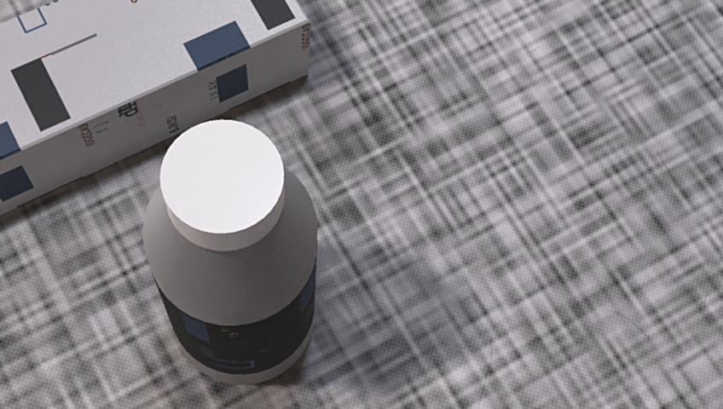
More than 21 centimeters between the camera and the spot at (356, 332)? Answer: yes
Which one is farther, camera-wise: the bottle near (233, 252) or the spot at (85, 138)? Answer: spot at (85, 138)
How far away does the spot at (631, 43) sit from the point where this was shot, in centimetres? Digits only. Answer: 44.5
